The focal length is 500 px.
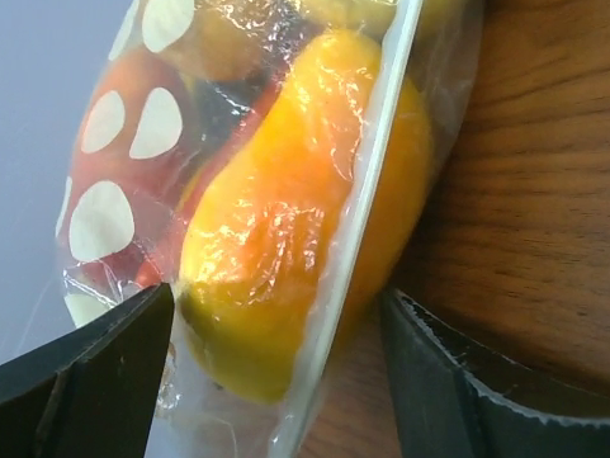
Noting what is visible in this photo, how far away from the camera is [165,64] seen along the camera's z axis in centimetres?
17.1

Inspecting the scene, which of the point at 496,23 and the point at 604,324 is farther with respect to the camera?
the point at 496,23

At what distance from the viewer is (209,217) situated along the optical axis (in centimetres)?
13.5

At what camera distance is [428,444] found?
3.89 inches

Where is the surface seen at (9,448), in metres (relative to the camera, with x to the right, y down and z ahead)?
(-0.039, 0.029, 0.065)

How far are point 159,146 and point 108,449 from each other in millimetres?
101

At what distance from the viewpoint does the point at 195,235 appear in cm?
13.7

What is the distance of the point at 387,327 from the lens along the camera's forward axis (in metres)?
0.141

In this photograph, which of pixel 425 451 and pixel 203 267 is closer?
pixel 425 451

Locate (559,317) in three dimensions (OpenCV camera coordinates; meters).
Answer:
(0.060, 0.021, 0.117)

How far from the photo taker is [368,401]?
0.574 feet

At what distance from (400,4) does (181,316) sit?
10.2 centimetres

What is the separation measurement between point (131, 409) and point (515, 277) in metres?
0.101

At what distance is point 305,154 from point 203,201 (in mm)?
32

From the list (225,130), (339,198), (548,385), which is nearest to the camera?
(548,385)

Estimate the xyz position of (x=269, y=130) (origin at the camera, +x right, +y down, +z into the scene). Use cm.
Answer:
(-1.0, -2.8, 13.9)

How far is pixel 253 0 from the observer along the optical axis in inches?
6.18

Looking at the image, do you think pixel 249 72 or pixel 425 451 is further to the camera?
pixel 249 72

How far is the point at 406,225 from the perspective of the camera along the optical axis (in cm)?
13.6

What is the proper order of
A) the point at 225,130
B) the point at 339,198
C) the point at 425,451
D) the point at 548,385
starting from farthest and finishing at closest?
the point at 225,130, the point at 339,198, the point at 425,451, the point at 548,385

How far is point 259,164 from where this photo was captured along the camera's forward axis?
0.446 ft

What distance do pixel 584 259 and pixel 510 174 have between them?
0.035m

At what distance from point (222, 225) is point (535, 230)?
0.271 ft
